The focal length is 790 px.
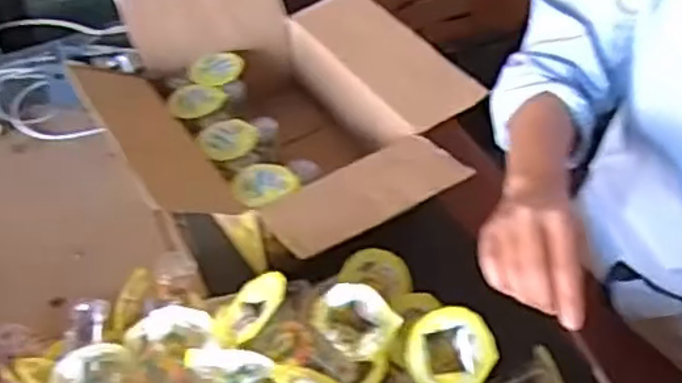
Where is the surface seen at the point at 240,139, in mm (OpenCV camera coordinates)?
(-130, -67, 1014)

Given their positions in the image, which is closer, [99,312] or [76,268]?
[99,312]

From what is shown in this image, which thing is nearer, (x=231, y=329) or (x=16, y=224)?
(x=231, y=329)

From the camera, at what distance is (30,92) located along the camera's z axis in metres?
1.284

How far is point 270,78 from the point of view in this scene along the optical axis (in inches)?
47.06

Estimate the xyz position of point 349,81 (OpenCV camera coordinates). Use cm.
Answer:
(1.1, -14.7, 105.6)

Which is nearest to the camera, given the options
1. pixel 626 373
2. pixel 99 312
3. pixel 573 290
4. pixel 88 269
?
pixel 573 290

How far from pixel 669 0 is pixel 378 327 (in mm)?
386

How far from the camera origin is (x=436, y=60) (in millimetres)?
1058

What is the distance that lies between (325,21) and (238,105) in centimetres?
18.1

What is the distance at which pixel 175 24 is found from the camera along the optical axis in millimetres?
1114

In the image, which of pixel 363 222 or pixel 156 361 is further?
pixel 363 222

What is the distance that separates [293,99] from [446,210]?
31.5cm

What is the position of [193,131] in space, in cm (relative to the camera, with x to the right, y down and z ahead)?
(-19.5, -7.9, 103.1)

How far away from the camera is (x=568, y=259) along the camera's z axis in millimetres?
542

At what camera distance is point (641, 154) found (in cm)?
75.6

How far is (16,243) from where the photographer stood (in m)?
1.063

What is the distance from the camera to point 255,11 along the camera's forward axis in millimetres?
1161

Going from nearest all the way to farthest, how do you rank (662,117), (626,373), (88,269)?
(662,117) < (626,373) < (88,269)

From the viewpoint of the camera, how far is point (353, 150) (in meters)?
1.168

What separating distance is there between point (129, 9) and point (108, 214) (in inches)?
11.29

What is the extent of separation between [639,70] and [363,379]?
0.376m

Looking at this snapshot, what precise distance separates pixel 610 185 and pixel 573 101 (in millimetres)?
141
